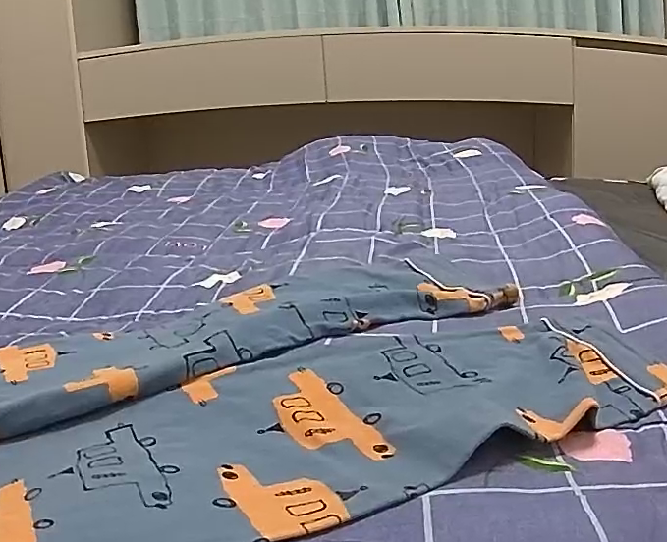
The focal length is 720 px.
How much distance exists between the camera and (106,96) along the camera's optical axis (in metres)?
1.98

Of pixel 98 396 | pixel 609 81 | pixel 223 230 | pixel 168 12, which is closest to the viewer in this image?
pixel 98 396

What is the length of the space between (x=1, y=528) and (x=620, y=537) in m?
0.26

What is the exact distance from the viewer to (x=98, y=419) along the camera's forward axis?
0.40 meters

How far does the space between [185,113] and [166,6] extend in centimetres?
49.7

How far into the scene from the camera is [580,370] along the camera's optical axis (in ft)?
1.30

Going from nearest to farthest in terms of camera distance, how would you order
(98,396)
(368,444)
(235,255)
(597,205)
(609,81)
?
1. (368,444)
2. (98,396)
3. (235,255)
4. (597,205)
5. (609,81)

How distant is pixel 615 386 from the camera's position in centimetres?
40.9

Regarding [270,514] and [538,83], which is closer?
[270,514]

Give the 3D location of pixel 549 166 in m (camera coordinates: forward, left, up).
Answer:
(2.046, -0.627, 0.315)

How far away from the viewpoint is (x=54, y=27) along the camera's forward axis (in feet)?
6.29

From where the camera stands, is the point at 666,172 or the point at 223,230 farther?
the point at 666,172

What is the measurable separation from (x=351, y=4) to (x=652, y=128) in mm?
1025

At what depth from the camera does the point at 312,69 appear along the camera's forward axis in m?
1.93

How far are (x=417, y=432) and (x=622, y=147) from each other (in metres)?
1.80

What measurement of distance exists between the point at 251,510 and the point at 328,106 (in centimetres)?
183.8

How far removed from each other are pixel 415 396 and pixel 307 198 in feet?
2.26

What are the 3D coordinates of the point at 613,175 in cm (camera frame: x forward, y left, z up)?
(193.2, -78.3, 28.7)

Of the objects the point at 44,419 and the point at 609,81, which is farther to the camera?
the point at 609,81

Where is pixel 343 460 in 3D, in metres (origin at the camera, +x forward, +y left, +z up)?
(0.338, -0.005, -0.089)

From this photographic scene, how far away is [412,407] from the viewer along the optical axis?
0.39m

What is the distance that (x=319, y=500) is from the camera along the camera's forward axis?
0.30 meters

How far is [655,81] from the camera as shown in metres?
1.86
